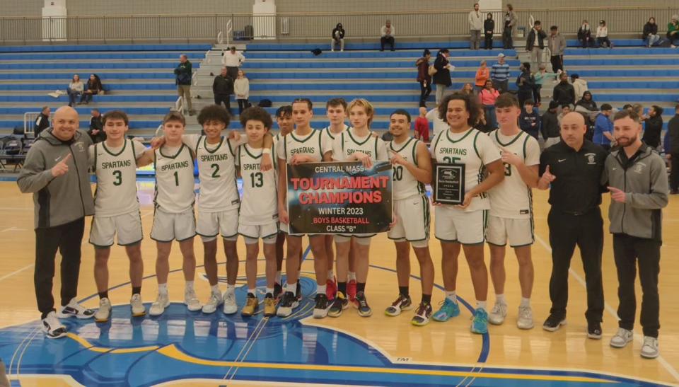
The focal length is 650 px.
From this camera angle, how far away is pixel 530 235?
16.7ft

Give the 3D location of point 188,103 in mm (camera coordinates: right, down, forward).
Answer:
(-4307, -2562, 18562)

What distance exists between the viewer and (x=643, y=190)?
453 centimetres

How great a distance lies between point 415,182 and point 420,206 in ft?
0.69

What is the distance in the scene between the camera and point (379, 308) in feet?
19.1

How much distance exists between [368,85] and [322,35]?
17.0 feet

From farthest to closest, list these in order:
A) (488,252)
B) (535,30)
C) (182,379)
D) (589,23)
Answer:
(589,23)
(535,30)
(488,252)
(182,379)

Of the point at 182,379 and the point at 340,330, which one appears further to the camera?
the point at 340,330

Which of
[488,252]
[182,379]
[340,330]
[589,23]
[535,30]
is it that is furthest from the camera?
[589,23]

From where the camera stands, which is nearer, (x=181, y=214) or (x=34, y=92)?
(x=181, y=214)

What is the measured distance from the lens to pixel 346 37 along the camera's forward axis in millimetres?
23859

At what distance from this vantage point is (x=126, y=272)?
7.05 m

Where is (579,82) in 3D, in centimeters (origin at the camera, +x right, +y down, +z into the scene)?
(617, -286, 1673)

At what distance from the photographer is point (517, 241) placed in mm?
5121

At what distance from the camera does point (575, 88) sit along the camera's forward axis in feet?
55.0

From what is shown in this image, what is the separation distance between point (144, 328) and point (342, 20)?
20.2 meters

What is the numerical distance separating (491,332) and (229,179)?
2.48 metres

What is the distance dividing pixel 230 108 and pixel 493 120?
7971mm

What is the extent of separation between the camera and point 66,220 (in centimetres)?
509

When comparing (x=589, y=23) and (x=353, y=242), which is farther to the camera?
(x=589, y=23)

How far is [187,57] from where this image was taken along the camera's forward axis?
22.0 metres

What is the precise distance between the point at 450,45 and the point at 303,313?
17822 mm

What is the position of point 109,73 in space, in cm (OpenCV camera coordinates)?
(-748, -391, 2116)
